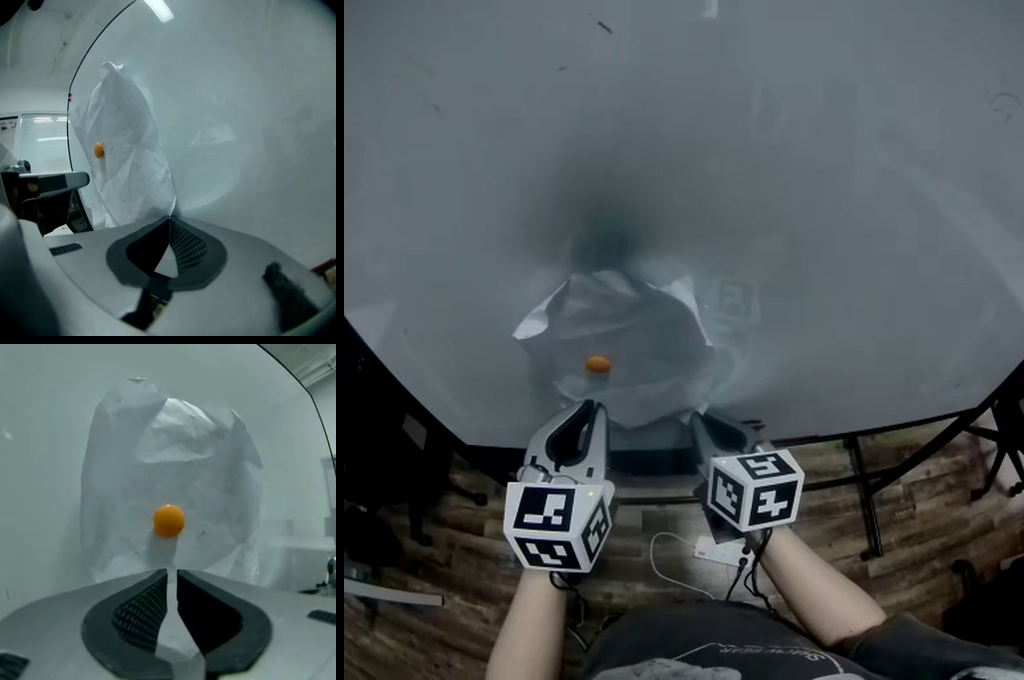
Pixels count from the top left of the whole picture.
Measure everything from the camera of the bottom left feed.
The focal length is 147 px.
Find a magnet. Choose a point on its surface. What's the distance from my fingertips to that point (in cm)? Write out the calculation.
Where the fingertips would meet: at (183, 565), depth ≈ 11.0 cm
Magnet: at (169, 521), depth ≈ 13.2 cm
Forward = object depth - fingertip depth = 13.2 - 11.0 = 2.2 cm
Right of the fingertips ≈ -1.2 cm
Down from the fingertips ≈ -3.2 cm
Distance = √(forward² + right² + down²) = √(2.2² + (-1.2)² + (-3.2)²) = 4.1 cm
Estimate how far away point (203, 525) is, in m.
0.153
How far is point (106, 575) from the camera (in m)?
0.111
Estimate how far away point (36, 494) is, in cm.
9.8
